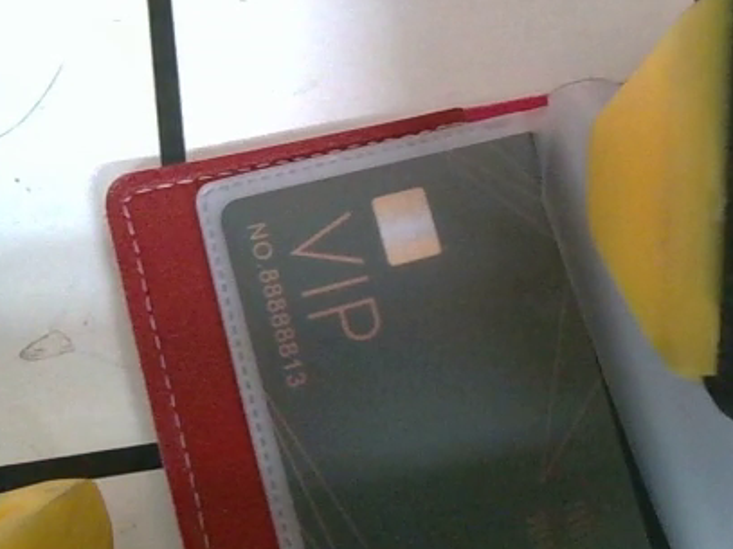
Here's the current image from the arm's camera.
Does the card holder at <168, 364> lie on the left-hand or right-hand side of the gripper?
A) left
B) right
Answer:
A
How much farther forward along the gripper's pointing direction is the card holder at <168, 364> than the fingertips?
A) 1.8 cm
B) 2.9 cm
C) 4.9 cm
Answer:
A
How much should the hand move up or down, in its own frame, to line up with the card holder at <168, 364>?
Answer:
1.2 cm up
